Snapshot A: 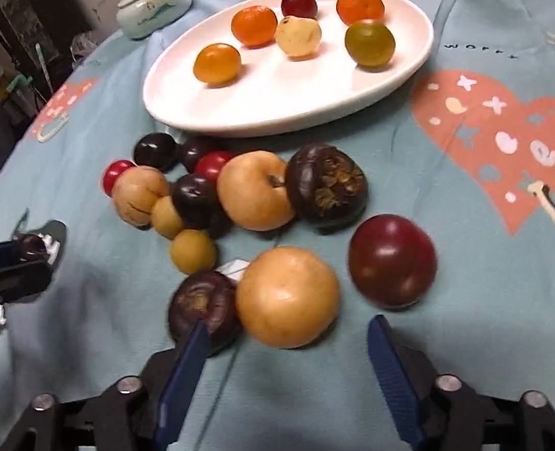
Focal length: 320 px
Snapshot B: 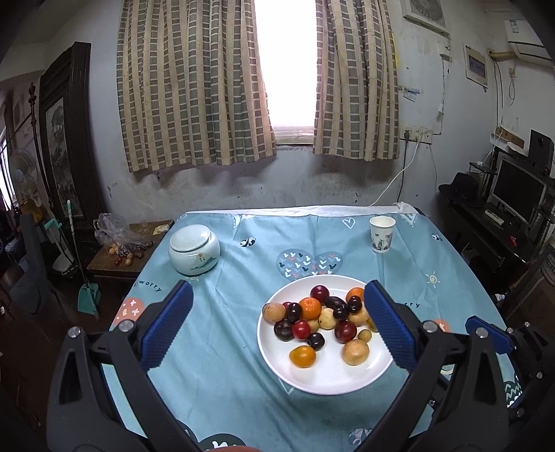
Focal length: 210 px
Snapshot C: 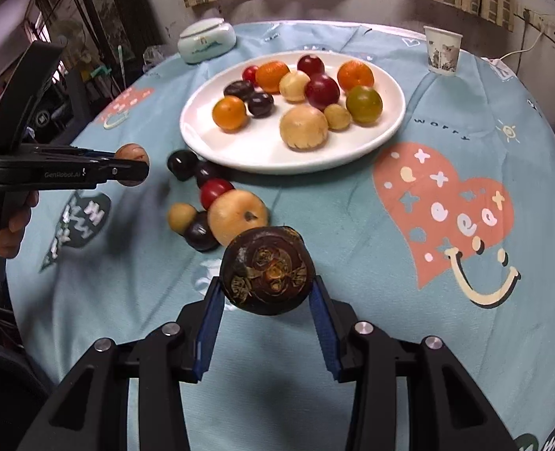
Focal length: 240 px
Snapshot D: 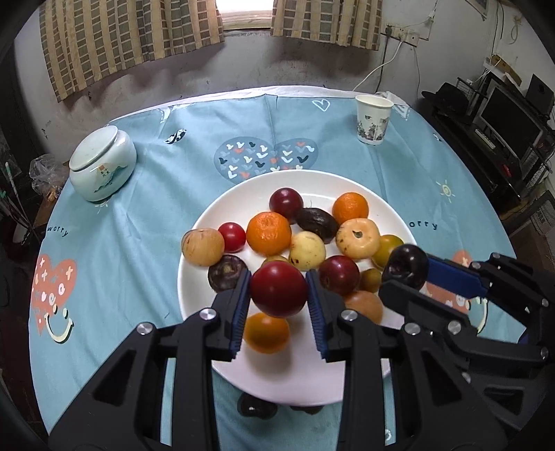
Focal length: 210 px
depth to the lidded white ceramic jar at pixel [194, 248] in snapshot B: 464 mm
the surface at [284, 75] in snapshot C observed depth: 258 mm
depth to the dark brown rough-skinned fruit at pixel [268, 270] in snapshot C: 105 mm
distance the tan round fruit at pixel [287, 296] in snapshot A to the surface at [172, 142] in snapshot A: 161 mm
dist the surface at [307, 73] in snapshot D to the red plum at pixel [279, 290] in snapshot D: 1028 mm
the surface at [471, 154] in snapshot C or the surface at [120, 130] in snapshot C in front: the surface at [471, 154] in snapshot C
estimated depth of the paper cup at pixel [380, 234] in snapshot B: 499 mm
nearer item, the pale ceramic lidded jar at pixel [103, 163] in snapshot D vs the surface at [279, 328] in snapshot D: the surface at [279, 328] in snapshot D
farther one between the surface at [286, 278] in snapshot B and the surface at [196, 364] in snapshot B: the surface at [286, 278] in snapshot B
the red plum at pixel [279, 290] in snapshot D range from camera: 103 mm
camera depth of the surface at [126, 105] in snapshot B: 844 mm
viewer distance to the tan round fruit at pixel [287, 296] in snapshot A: 119 mm
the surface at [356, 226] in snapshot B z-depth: 623 mm
